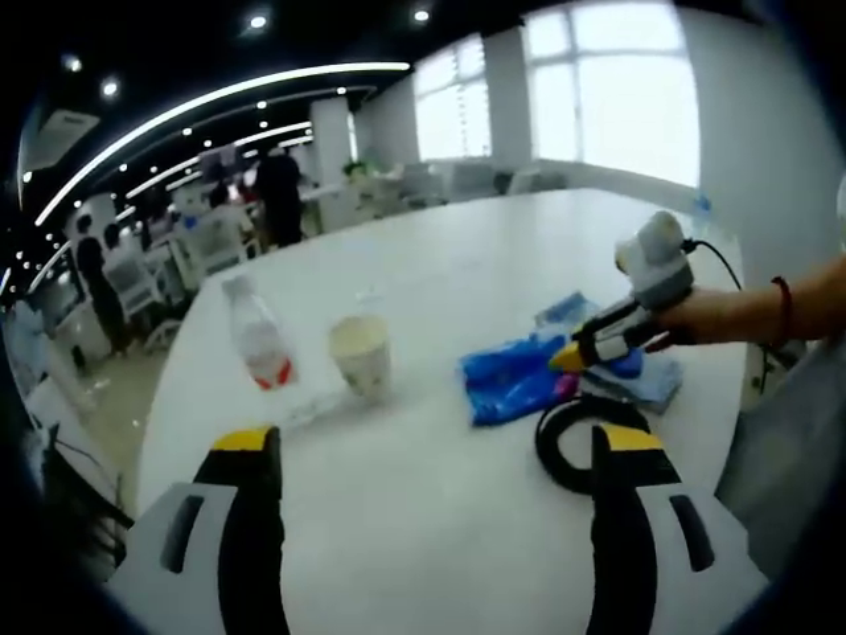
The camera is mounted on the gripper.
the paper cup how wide I'd estimate 5.5 cm.
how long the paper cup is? It's 8.5 cm long.
